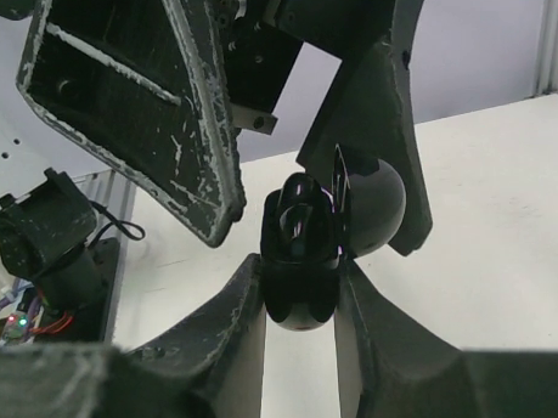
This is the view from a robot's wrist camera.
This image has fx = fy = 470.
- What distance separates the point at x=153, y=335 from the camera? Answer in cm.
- 47 cm
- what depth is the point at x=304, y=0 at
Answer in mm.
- 182 mm
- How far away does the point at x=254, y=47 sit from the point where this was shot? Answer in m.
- 0.19 m
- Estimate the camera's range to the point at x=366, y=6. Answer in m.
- 0.20 m
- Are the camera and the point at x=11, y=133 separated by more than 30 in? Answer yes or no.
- no
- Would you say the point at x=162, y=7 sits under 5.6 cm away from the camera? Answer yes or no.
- no
